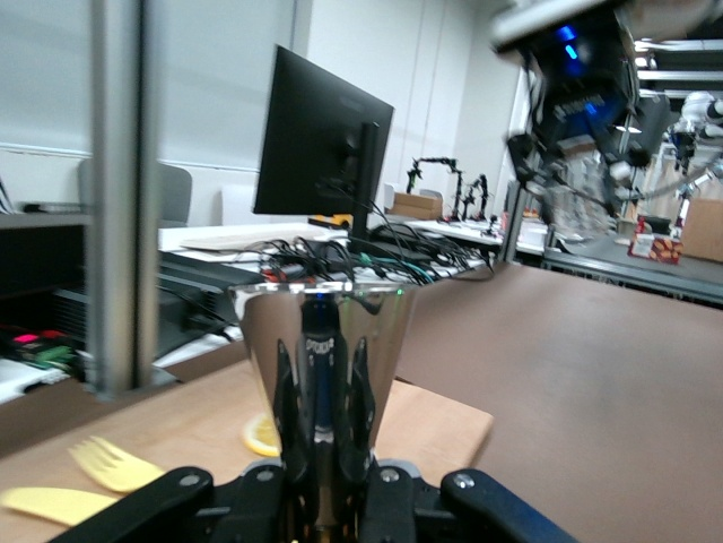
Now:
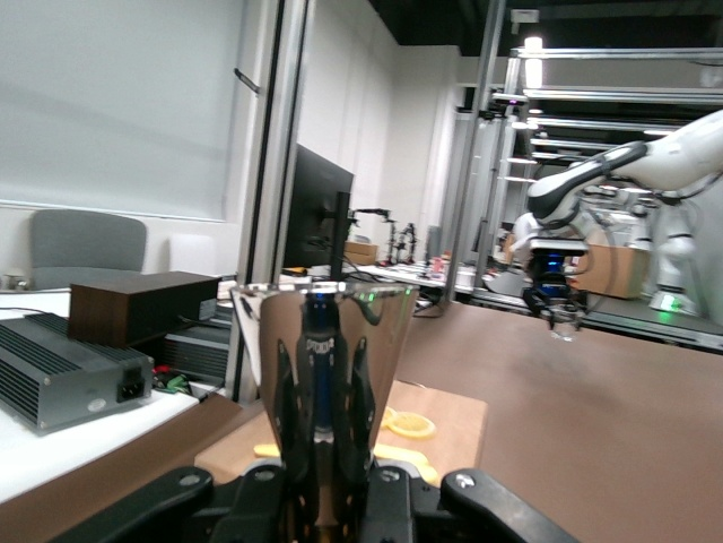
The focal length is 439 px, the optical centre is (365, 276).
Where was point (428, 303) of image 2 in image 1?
[480, 263]
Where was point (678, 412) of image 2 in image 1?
out of view
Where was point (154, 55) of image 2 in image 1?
out of view
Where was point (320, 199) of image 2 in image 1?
[341, 132]
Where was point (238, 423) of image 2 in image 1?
[72, 428]
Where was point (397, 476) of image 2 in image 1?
on the gripper
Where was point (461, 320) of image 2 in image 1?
[515, 286]
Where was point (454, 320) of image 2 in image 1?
[507, 285]
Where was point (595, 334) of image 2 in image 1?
[700, 311]
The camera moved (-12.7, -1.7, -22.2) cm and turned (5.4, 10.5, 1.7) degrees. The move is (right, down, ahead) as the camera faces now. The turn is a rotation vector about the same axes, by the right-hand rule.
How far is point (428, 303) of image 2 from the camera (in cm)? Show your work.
Same point in image 1: (480, 263)
Lens distortion: small
Without the rotation = (480, 263) rotated by (-5.4, -10.5, -1.7) degrees = (397, 302)
Parallax in x = 397 - 428 = -31 px
Pixels from centre = 397 - 365 = 32 px
Depth = (focal length * move right - pixels from centre * move ahead) / parallax = (439 * (-12.7) - 32 * (-22.2)) / (-31) = (-5575.3 - (-710.4)) / (-31) = -4864.9 / (-31) = 156.9 cm
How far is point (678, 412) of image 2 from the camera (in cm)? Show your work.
Same point in image 1: out of view, so can't triangulate
Estimated depth ≈ 76.1 cm
